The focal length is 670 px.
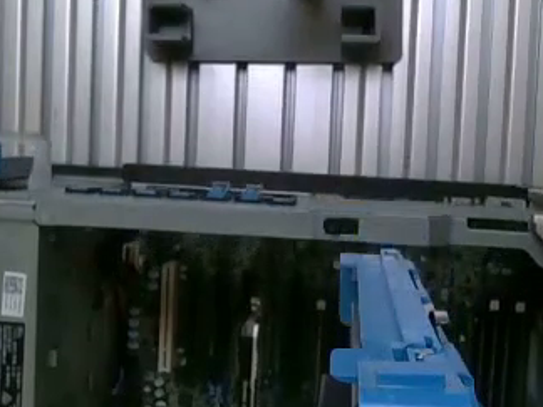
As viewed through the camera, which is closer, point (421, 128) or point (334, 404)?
point (334, 404)

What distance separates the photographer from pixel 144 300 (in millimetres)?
535

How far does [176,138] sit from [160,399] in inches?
8.26

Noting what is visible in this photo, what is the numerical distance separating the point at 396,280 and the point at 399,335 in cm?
4.6

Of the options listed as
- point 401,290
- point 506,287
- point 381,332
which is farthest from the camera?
point 506,287

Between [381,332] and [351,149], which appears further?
[351,149]

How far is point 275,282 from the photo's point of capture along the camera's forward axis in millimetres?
528

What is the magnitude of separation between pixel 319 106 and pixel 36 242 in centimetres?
24.8

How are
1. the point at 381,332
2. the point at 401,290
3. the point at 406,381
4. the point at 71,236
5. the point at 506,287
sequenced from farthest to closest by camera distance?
1. the point at 506,287
2. the point at 71,236
3. the point at 401,290
4. the point at 381,332
5. the point at 406,381

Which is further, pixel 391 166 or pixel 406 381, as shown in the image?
pixel 391 166

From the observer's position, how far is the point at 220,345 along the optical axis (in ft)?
1.758

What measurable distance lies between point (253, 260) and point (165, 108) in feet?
0.468

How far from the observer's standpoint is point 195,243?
0.532 m

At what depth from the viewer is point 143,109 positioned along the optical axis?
0.548 metres

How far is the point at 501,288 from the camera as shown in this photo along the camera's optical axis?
509 mm

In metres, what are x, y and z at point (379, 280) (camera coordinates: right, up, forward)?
(0.035, -0.025, 0.211)

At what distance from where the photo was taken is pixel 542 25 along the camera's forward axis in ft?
1.726

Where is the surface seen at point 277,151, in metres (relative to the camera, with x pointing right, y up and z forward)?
(0.006, 0.042, 0.543)

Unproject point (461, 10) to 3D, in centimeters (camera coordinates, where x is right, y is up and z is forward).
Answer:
(15.6, 15.8, 53.0)

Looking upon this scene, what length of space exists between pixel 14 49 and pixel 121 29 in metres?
0.088

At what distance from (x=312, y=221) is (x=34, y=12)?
0.324 metres

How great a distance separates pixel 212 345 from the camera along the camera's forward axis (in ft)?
1.760

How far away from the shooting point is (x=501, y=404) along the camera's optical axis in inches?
20.25
